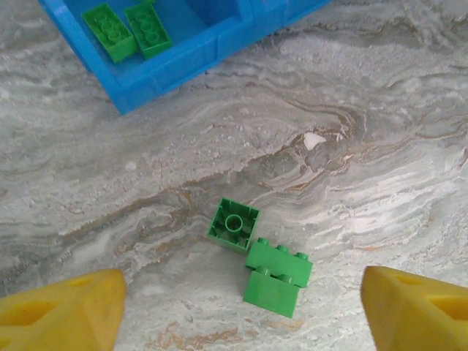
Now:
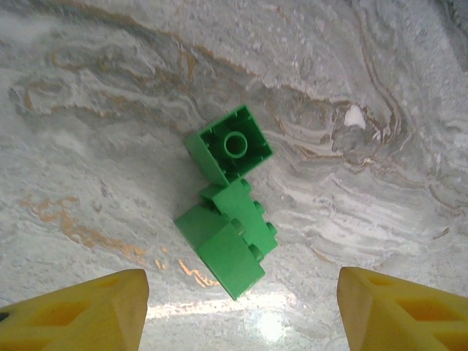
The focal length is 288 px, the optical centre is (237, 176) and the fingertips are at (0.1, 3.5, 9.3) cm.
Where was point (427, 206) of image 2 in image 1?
[428, 148]
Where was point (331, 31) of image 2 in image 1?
[254, 107]
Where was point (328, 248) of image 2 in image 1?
[370, 238]
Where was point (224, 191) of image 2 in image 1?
[250, 254]
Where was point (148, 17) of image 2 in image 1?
[149, 191]
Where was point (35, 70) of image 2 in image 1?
[114, 263]
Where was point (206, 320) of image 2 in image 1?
out of view
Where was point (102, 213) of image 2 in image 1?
[194, 321]
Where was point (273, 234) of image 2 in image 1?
[305, 259]
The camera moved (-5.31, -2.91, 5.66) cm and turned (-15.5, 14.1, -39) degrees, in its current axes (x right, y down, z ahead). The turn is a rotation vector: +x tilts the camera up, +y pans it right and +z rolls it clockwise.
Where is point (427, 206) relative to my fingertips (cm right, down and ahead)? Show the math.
Match in image 1: (428, 148)
Lens distortion: small
With the camera's turn undone = (428, 148) rotated by (15.5, -14.1, 39) degrees = (346, 174)
Parallax in x = 346 - 427 = -81 px
Pixels from centre = 346 - 237 = 109 px
Depth = (focal length * move right - pixels from centre * move ahead) / parallax = (288 * (-5.31) - 109 * 5.66) / (-81) = (-1529.28 - 616.94) / (-81) = -2146.22 / (-81) = 26.5 cm
Right of the camera: about 17.7 cm
Down from the camera: about 2.9 cm
From the fingertips = (right, down, depth) - fingertips = (17.7, 2.9, 26.5) - (0.1, 3.5, 9.3) = (17.6, -0.6, 17.2) cm
Between the fingers? no
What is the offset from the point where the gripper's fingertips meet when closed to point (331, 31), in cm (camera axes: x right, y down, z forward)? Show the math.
Match in image 1: (254, 107)
Lens distortion: small
With the camera's turn undone = (254, 107) rotated by (15.5, -14.1, 39) degrees = (257, 29)
Parallax in x = 257 - 331 = -74 px
Pixels from centre = 257 - 237 = 20 px
Depth = (focal length * move right - pixels from centre * move ahead) / parallax = (288 * (-5.31) - 20 * 5.66) / (-74) = (-1529.28 - 113.2) / (-74) = -1642.48 / (-74) = 22.2 cm
Right of the camera = (x - centre x) * depth / focal length = (331 - 237) * 22.2 / 288 = 7.2 cm
Down from the camera = (y - centre y) * depth / focal length = (31 - 176) * 22.2 / 288 = -11.2 cm
From the fingertips = (right, down, depth) - fingertips = (7.2, -11.2, 22.2) - (0.1, 3.5, 9.3) = (7.1, -14.7, 12.9) cm
Between the fingers? no
